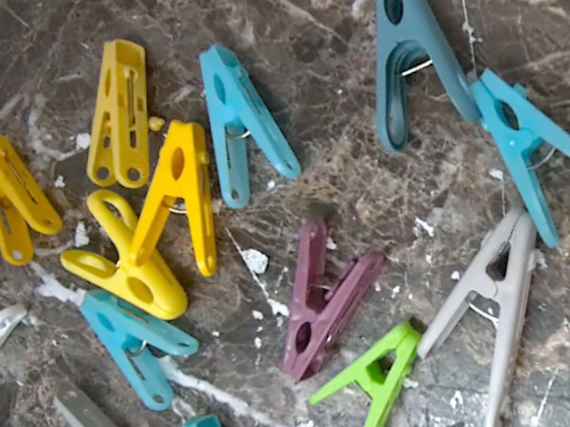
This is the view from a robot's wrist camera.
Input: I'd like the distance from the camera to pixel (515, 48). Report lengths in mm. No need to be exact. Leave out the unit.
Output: 189
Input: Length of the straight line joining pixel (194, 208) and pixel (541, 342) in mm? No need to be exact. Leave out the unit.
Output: 142
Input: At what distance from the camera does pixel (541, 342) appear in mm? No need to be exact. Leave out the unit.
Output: 185
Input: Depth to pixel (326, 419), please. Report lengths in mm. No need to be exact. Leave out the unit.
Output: 236
